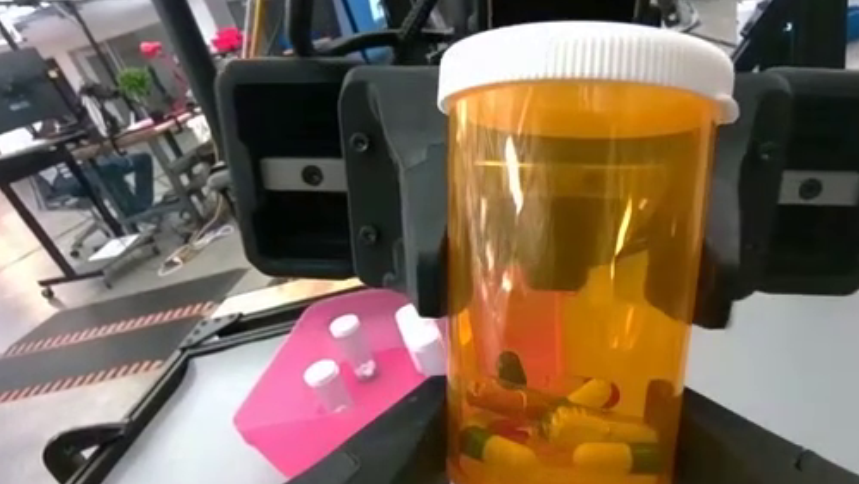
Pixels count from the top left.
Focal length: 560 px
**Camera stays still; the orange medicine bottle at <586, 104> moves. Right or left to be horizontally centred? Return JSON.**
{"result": "left"}

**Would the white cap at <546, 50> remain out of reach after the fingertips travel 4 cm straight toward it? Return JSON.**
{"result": true}

